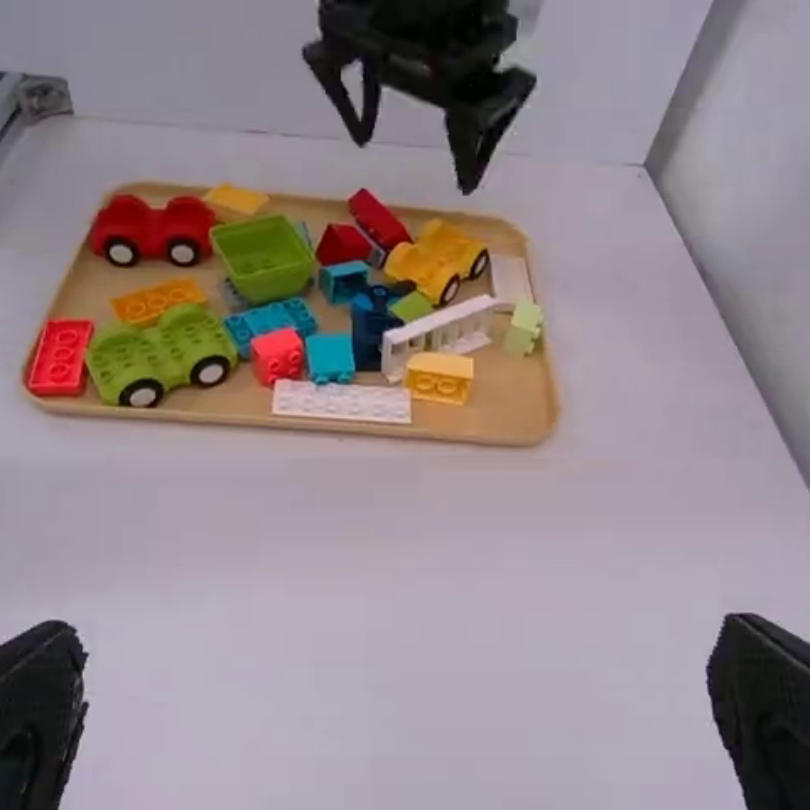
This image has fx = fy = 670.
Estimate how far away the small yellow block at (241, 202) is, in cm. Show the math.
Actual size ≈ 5.2 cm
Opposite edges: (206, 202), (267, 202)
Size in the image = 267 - 206 = 61 px
Depth = focal length * actual size / size in the image = 670 * 5.2 / 61 = 57.1 cm
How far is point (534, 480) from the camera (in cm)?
45.7
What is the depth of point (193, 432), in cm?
44.7
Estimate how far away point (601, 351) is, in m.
0.550
